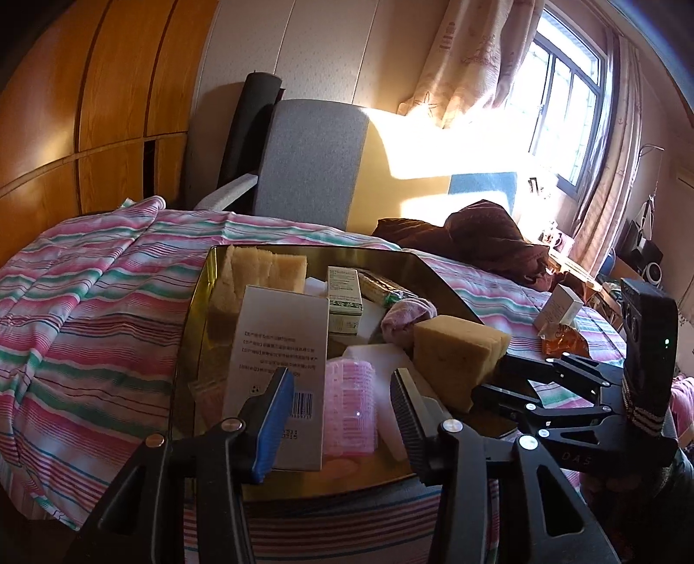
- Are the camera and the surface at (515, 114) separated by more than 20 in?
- Yep
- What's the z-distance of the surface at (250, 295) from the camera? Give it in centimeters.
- About 12.8 cm
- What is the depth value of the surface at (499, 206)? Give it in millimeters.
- About 582 mm
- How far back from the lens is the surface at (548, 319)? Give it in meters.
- About 0.375 m
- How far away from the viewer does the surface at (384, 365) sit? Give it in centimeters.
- About 19.5 cm
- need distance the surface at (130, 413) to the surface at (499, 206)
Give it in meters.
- About 0.802 m
